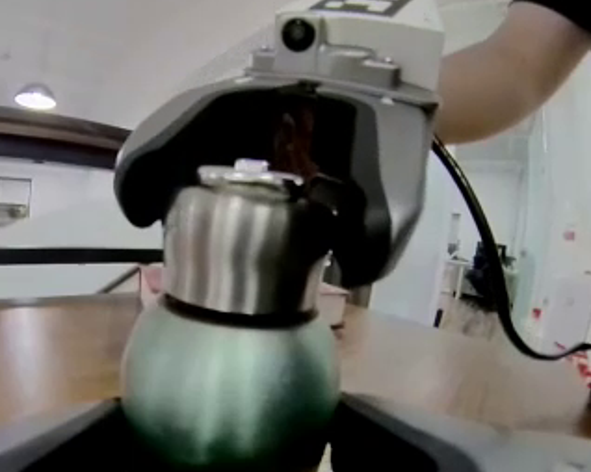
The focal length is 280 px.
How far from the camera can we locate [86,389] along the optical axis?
0.141 m

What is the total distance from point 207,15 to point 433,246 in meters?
3.006

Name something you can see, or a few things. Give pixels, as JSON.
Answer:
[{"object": "travel cup", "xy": [231, 368]}]

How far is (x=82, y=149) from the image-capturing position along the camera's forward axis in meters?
0.369

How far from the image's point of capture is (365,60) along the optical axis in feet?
0.425

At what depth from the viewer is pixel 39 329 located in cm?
19.9

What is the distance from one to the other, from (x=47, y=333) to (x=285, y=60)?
312 mm

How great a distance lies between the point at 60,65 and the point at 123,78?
3.985ft

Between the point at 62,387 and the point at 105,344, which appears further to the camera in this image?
the point at 105,344

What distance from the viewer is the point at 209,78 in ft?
7.296

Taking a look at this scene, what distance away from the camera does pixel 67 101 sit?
3.862 metres

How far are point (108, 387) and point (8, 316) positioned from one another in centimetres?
19.8

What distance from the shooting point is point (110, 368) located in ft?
0.576

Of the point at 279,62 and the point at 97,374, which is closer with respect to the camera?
the point at 279,62

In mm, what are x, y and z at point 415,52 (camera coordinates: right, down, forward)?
(63, -91, 130)

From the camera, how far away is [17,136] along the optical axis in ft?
0.926

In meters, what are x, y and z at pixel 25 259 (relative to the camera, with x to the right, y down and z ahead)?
(-0.436, 0.028, 0.320)

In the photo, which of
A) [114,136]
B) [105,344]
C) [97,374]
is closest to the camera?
[97,374]
